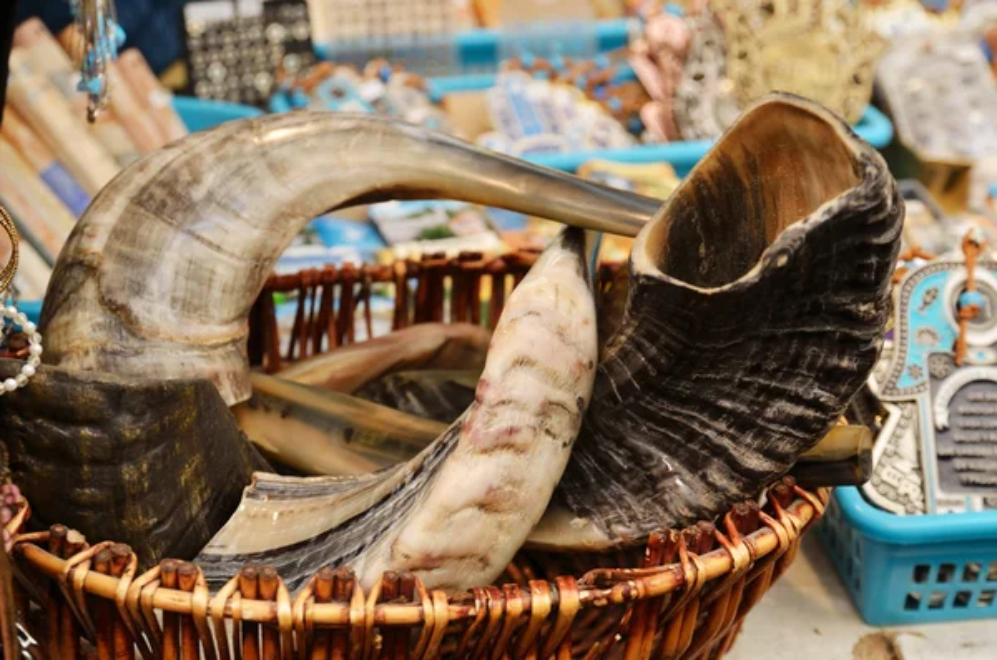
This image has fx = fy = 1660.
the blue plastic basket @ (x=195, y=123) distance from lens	1255 mm.
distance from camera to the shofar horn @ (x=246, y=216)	671 mm.
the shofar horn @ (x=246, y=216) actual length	247 mm.
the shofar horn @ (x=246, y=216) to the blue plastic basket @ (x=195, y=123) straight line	607 mm.
